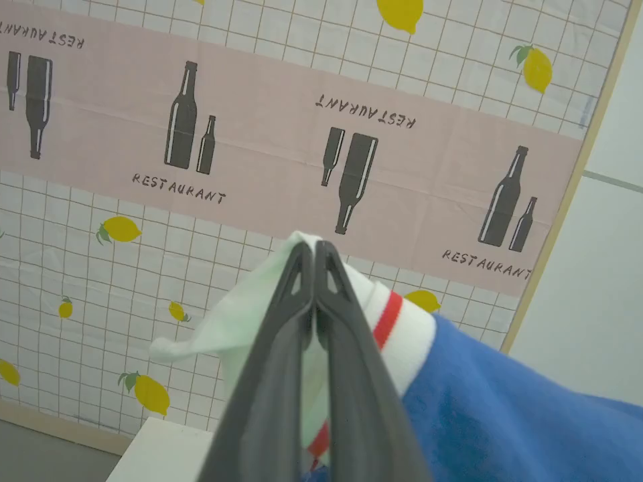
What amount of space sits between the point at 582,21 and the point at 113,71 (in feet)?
2.630

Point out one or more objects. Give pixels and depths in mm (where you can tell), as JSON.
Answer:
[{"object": "white block", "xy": [161, 449], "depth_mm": 652}, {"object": "tiled wall panel", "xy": [132, 304], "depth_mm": 639}, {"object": "garment", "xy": [516, 414]}]

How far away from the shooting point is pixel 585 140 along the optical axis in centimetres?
58.8

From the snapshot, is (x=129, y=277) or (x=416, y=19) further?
(x=129, y=277)

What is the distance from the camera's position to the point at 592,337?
2.909 ft

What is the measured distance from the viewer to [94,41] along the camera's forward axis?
51.2cm

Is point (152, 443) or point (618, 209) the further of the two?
point (618, 209)

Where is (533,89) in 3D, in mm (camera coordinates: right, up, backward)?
(363, 261, -563)

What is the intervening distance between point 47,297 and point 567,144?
104.8 cm

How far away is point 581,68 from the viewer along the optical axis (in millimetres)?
558

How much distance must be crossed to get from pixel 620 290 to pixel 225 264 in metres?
0.980

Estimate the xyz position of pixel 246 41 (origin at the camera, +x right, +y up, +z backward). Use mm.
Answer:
(-125, 334, -524)

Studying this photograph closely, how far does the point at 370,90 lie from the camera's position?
0.552 m

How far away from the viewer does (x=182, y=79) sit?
0.534 metres

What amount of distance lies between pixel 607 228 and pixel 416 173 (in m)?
0.577

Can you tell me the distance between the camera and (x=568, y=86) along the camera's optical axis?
565 mm

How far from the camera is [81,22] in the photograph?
0.504 m

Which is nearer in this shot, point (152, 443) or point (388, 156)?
point (388, 156)
